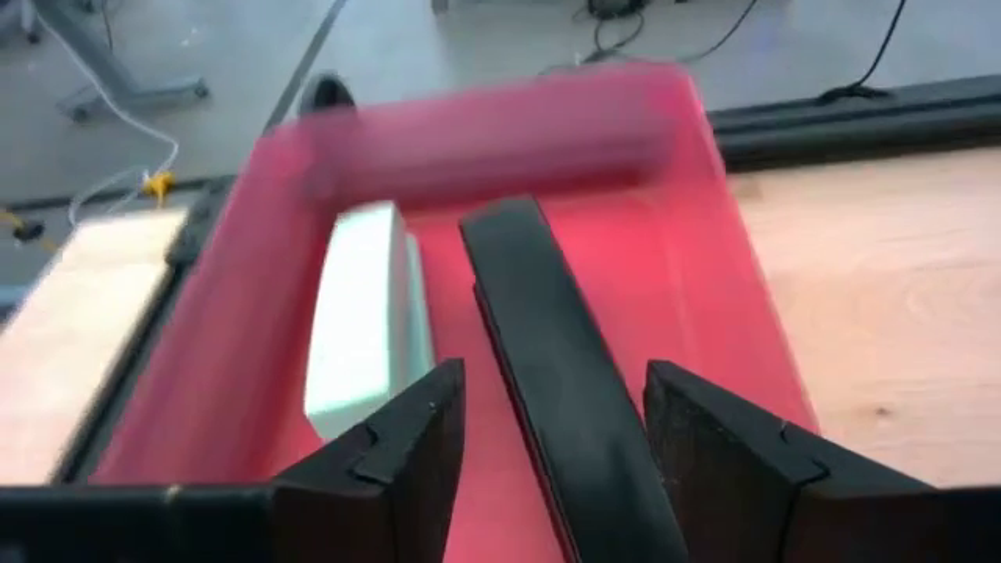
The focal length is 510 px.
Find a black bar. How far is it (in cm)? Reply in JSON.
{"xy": [582, 429], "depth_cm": 13.6}
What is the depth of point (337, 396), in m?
0.152
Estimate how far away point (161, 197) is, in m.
1.859
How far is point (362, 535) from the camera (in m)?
0.051
